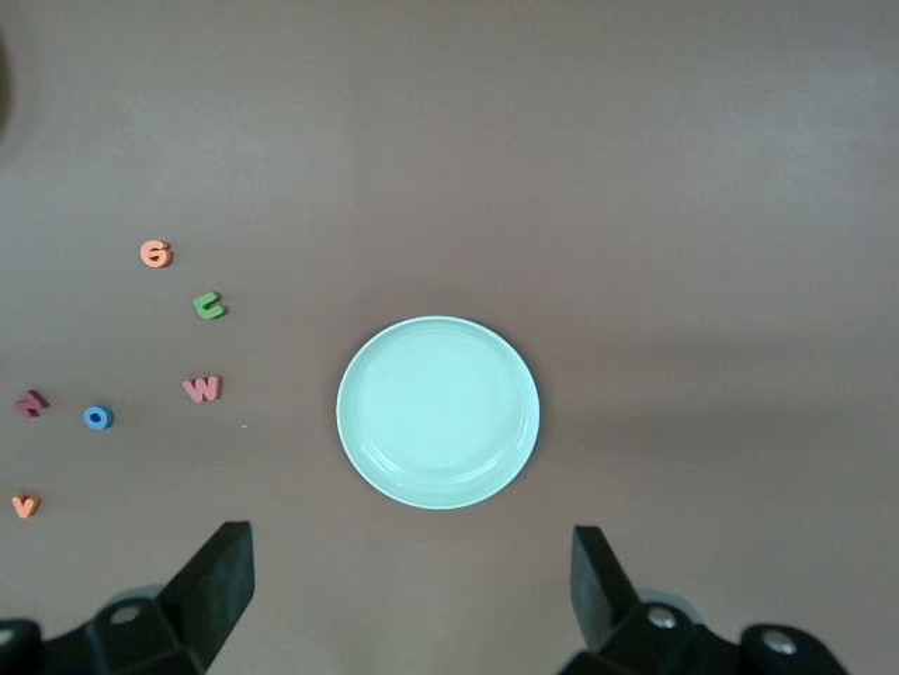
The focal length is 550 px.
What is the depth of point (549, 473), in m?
0.563
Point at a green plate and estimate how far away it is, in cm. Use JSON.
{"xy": [437, 411], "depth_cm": 54.9}
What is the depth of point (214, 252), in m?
0.528
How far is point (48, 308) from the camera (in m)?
0.545
